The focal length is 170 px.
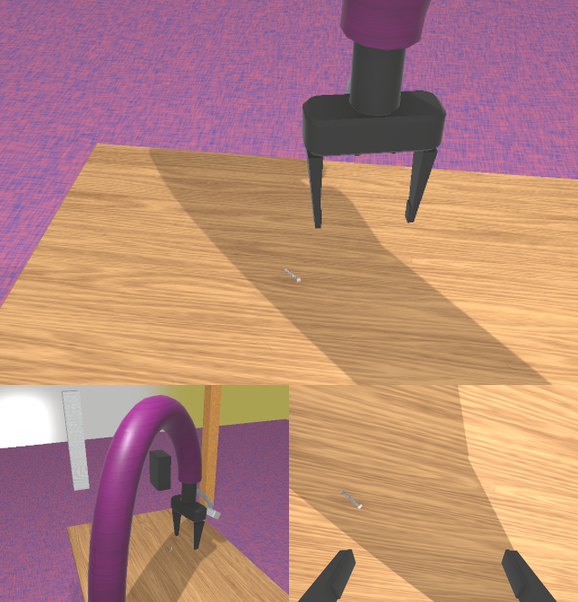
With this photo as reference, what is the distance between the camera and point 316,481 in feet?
0.507

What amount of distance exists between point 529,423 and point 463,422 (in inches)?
1.99

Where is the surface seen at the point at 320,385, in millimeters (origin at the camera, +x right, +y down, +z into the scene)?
(-77, -73, 116)

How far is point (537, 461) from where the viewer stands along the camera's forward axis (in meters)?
0.147

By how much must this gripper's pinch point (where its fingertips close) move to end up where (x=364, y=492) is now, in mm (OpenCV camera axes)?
(-62, -39, 57)

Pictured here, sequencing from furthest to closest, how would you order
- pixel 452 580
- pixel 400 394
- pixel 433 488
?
1. pixel 452 580
2. pixel 433 488
3. pixel 400 394

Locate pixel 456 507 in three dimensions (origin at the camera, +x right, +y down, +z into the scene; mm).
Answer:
(23, 14, 172)

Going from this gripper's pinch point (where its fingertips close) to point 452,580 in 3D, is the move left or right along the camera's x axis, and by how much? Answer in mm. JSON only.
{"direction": "right", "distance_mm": 29}

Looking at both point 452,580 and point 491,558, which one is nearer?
point 491,558

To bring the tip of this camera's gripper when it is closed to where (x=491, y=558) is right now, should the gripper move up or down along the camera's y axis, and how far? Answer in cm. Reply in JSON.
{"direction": "down", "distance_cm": 4.4}

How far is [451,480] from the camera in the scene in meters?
0.156

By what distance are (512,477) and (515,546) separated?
0.094 metres

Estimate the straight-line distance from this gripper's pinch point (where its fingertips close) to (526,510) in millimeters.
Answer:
122

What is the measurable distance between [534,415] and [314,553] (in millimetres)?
265

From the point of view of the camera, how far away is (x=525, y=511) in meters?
0.175

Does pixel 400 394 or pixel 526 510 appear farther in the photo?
pixel 526 510

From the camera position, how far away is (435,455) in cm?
14.3

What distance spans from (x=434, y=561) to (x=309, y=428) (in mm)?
186

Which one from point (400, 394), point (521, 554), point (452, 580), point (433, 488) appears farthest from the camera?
point (452, 580)

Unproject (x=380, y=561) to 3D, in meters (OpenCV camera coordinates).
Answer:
(-0.067, 0.085, 0.214)

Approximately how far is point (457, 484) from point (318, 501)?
134 mm

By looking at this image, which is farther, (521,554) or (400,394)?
(521,554)

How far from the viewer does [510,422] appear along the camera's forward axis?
0.130 metres

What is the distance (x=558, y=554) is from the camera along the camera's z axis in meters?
0.211

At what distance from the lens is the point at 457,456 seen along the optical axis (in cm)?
14.4

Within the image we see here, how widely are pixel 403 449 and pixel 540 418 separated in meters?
0.108

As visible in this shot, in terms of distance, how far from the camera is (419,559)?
213 mm
